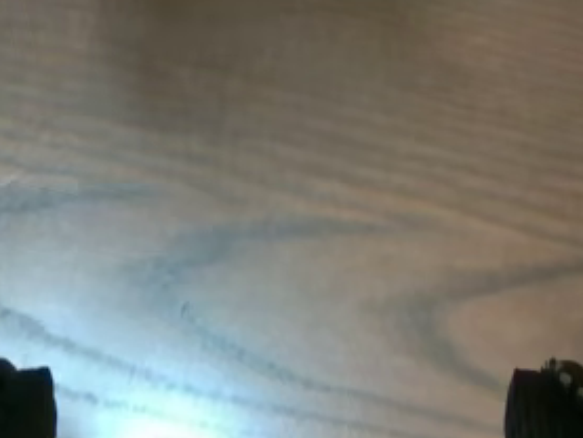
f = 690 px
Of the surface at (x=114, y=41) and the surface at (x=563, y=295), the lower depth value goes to the surface at (x=114, y=41).
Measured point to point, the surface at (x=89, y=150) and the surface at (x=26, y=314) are 0.068 m apart.
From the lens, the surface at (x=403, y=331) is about 0.300 m away.
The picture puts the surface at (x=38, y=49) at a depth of 0.252 m.
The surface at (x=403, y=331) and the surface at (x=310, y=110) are 0.103 m apart.
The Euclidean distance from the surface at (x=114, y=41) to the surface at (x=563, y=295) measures 0.224 m.
